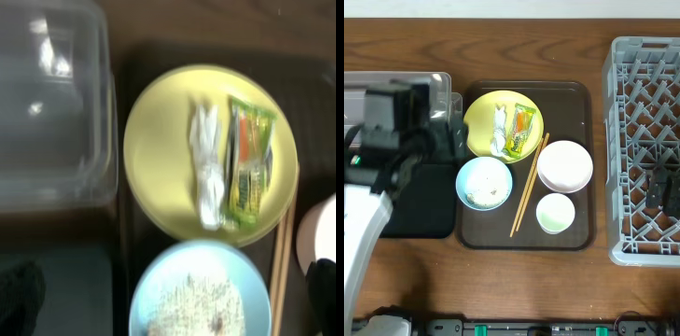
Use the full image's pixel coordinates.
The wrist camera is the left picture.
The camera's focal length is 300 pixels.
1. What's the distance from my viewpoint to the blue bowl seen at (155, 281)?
About 26.8 cm
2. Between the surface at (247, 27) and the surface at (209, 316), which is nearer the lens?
The surface at (209, 316)
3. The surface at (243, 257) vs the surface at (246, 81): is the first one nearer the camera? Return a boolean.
True
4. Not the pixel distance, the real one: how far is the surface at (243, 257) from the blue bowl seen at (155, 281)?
About 8.3 cm
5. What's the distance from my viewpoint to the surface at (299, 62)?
About 37.7 cm
